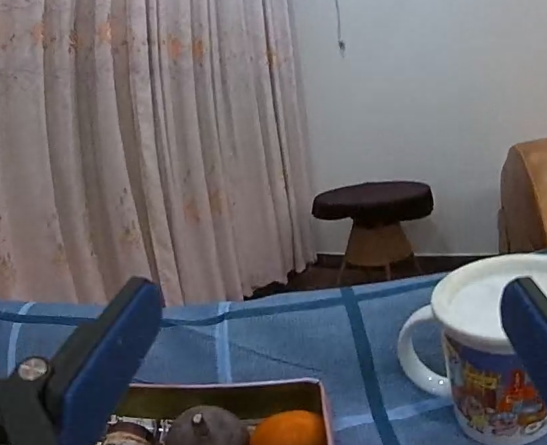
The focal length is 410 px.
Which is nearer to the camera, would you say: point [161, 130] or point [214, 20]?

Point [161, 130]

Estimate how far from the lens point [425, 139] is. I need it in m.

2.26m

Which of the two, point [97, 276] or point [232, 66], is further from the camera?

Point [232, 66]

What's the 3D distance point [90, 27] to point [425, 139] (m)?

1.89m

